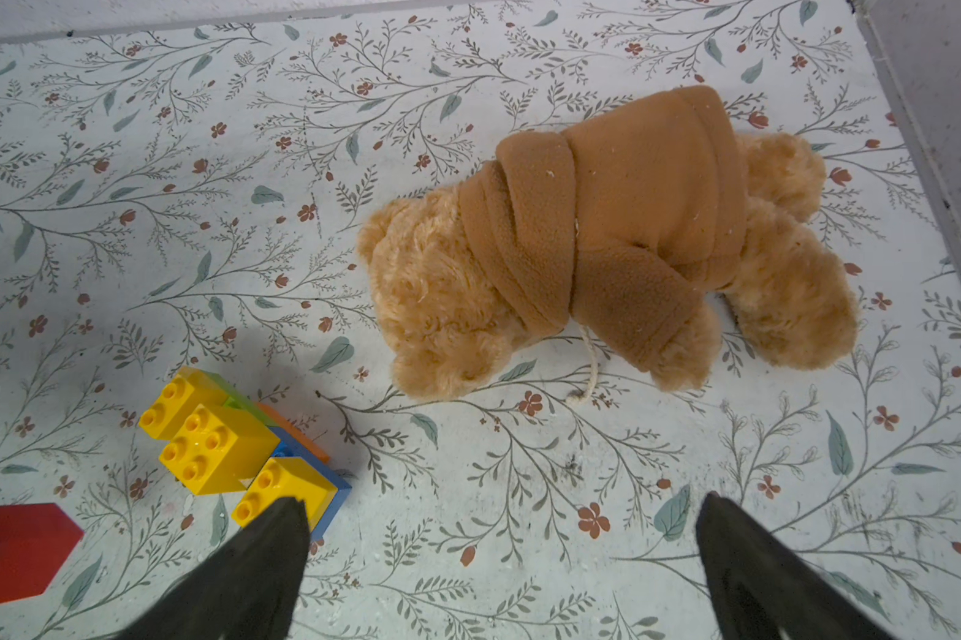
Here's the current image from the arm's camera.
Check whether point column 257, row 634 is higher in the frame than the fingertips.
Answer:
No.
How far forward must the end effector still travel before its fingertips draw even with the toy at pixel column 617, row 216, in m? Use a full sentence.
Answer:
The along-axis distance from the fingertips to the toy at pixel column 617, row 216 works out to 0.139 metres.
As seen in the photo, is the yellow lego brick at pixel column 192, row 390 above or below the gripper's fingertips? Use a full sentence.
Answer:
In the photo, the yellow lego brick at pixel column 192, row 390 is above the gripper's fingertips.
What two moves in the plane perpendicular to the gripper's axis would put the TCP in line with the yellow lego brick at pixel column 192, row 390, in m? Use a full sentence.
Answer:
In the end effector's frame, pointing the fingers straight at the yellow lego brick at pixel column 192, row 390 calls for a shift of 0.184 metres left and 0.068 metres down.
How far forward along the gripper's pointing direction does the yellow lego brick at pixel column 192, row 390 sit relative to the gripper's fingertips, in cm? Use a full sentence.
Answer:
Along where the gripper points, the separation between its tips and the yellow lego brick at pixel column 192, row 390 is 12.6 centimetres.
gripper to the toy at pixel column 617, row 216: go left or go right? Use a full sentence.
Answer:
The lateral correction needed for the toy at pixel column 617, row 216 is to the right.
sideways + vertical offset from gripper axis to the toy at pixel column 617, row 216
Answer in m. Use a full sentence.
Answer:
The in-plane displacement from the gripper axis to the toy at pixel column 617, row 216 amounts to 0.055 metres right and 0.026 metres up.
